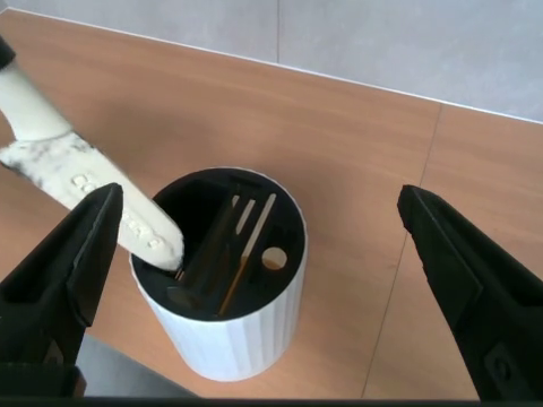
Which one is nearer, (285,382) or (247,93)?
(285,382)

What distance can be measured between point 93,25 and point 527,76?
91.6cm

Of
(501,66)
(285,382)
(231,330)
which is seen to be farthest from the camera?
(501,66)

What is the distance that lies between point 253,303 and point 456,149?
0.509 meters

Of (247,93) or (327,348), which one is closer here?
(327,348)

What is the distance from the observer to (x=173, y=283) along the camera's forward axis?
0.292m

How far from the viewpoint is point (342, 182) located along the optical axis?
0.608 metres

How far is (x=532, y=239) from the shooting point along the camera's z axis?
55.0 centimetres

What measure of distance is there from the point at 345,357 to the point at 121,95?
0.668 m

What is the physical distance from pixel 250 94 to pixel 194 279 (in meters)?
0.539

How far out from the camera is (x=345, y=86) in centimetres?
72.8

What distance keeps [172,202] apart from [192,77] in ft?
1.747

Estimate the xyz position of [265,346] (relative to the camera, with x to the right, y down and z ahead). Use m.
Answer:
(-0.007, 0.140, 0.359)

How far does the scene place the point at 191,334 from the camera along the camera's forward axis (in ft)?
0.985

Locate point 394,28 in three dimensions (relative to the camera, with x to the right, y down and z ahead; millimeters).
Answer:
(197, -284, 615)

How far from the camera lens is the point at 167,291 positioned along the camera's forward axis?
0.939 ft

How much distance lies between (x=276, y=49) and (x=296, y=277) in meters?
0.561

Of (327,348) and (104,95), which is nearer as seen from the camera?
(327,348)

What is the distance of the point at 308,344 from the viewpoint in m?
0.461

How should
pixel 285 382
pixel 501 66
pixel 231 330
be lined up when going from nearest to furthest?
pixel 231 330
pixel 285 382
pixel 501 66

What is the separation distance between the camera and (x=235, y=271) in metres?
0.302

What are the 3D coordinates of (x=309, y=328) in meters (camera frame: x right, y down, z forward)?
(0.047, 0.158, 0.472)

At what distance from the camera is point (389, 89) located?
2.302 ft
